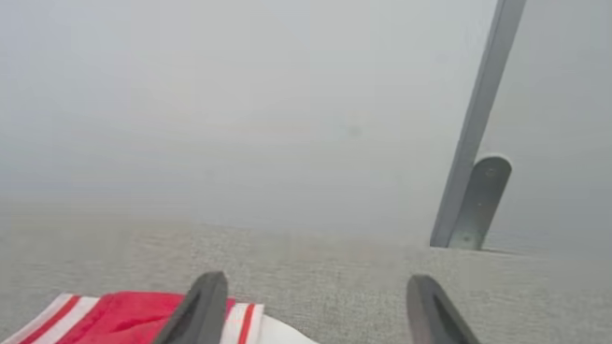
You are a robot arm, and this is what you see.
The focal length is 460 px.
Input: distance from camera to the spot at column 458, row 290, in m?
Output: 0.278 meters
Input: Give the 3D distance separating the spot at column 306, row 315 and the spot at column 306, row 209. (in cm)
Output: 26.9 centimeters
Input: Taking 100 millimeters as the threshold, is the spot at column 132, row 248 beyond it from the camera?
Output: yep
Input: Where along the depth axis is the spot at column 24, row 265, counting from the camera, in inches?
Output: 11.1 inches
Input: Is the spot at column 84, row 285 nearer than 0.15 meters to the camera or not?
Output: nope
